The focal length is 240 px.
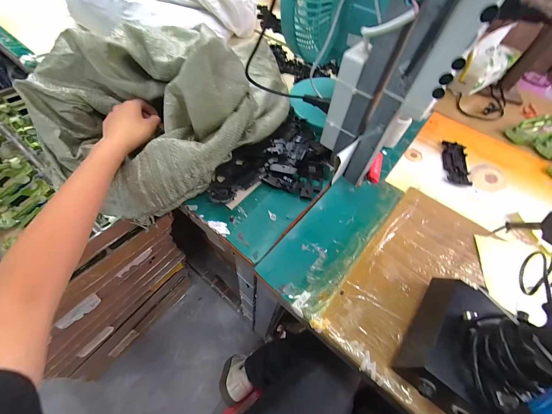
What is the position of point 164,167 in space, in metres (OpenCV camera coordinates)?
(-0.156, -0.055, 0.337)

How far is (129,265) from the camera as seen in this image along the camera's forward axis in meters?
0.64

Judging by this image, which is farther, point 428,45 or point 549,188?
point 549,188

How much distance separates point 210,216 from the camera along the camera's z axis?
0.39 meters

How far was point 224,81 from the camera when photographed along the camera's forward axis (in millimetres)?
350

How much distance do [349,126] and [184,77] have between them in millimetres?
255

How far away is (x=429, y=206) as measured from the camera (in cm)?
43.2

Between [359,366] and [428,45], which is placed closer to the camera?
[428,45]

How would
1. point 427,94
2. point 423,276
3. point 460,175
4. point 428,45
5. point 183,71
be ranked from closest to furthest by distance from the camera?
point 428,45 < point 427,94 < point 183,71 < point 423,276 < point 460,175

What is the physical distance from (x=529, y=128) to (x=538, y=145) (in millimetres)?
45

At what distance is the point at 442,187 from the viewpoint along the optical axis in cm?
45.6

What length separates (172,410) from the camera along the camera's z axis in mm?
846

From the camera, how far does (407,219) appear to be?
0.41 m

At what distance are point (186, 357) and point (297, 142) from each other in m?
0.94

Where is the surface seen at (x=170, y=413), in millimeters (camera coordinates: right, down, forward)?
(-369, 721, 840)

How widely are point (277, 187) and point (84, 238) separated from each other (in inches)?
10.88

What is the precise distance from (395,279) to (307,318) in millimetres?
143

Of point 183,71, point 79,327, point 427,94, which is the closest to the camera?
point 427,94

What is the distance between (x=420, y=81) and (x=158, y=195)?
372mm

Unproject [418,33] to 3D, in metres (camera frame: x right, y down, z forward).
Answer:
(0.149, -0.181, 0.251)

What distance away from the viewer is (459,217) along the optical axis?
425mm

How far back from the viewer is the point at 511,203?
1.443ft

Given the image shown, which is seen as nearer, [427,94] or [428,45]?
[428,45]
